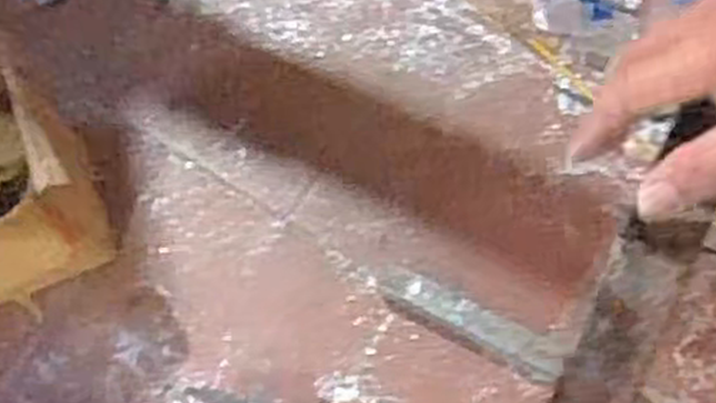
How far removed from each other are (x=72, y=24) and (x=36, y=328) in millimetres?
454

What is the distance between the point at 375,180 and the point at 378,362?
26.2 cm

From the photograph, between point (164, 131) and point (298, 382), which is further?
point (164, 131)

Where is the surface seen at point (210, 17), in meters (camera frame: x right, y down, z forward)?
(-0.224, -0.279, 1.550)

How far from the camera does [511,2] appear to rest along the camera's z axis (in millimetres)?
1485

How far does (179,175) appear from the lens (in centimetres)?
147.3

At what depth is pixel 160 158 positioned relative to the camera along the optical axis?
4.877ft

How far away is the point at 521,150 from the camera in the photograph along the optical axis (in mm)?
1406

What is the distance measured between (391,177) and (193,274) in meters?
0.308

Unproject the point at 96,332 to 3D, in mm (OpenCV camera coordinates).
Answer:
(-360, 181, 1413)

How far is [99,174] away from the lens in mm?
1475

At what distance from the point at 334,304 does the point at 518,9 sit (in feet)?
1.675

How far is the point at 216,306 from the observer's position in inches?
55.13

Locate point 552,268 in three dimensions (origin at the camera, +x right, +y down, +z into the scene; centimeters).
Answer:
(25.8, 8.9, 132.8)

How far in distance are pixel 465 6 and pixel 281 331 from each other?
1.795ft

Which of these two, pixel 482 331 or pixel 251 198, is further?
pixel 251 198

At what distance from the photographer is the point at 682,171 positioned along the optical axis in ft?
1.362

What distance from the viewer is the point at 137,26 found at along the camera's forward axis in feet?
5.048

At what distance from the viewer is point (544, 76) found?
4.699 ft

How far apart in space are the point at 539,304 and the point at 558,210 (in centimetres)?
13.3
